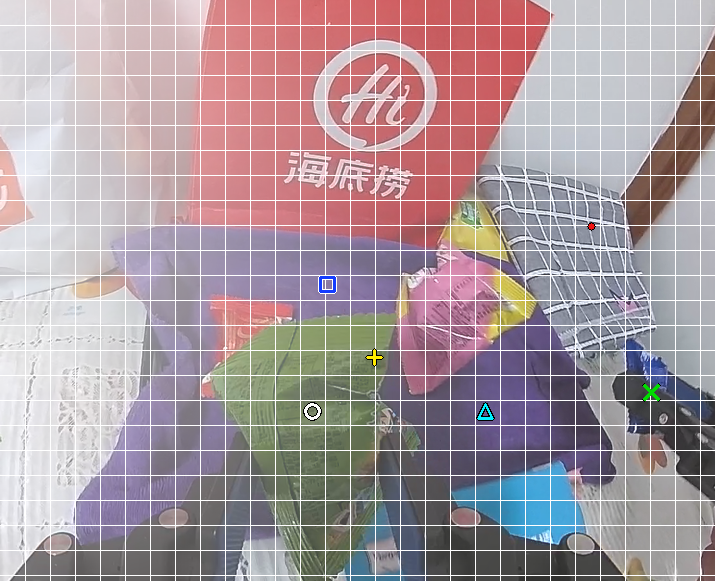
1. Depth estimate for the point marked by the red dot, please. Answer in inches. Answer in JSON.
{"value_in": 19}
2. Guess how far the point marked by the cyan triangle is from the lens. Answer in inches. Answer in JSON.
{"value_in": 11}
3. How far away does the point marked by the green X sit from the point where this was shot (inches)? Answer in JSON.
{"value_in": 6}
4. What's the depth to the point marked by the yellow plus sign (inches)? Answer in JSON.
{"value_in": 4}
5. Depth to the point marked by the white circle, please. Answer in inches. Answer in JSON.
{"value_in": 4}
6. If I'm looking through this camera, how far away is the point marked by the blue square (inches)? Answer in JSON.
{"value_in": 12}
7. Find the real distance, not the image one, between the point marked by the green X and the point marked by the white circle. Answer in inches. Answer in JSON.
{"value_in": 7}
